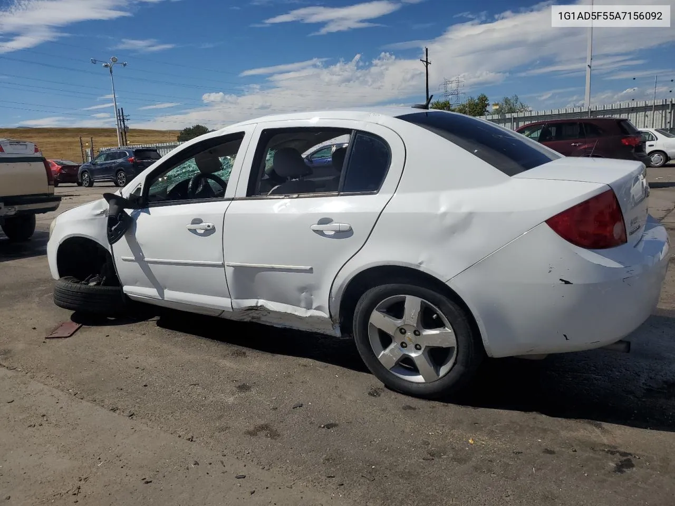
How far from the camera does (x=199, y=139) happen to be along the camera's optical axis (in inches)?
167

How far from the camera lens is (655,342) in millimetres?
4031

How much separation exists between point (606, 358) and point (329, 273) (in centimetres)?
196

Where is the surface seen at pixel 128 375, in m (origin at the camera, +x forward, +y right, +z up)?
(3.86, -1.40, -0.82)

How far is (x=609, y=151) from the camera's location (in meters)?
13.6

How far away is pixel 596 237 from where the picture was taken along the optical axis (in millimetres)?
2729

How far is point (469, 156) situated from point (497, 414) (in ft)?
4.63

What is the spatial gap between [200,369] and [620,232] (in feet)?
8.93

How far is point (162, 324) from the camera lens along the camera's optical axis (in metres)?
4.93

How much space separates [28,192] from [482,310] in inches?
336

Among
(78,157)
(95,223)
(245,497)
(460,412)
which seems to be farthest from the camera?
(78,157)

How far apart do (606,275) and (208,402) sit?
229 cm

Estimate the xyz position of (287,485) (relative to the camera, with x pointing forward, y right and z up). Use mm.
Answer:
(2562, -224, -1037)

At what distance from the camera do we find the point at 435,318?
3.18m

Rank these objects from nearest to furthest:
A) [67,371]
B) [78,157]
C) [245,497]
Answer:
[245,497] → [67,371] → [78,157]

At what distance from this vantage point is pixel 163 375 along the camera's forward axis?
3850 millimetres

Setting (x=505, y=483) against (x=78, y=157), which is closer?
(x=505, y=483)

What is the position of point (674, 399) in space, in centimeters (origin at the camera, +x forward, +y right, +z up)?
(319, 187, -81)

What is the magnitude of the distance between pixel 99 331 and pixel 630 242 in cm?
404

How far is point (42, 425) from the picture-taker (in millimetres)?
3213

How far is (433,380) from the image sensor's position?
322 cm

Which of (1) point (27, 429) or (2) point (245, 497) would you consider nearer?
(2) point (245, 497)

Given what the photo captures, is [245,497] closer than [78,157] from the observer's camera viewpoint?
Yes
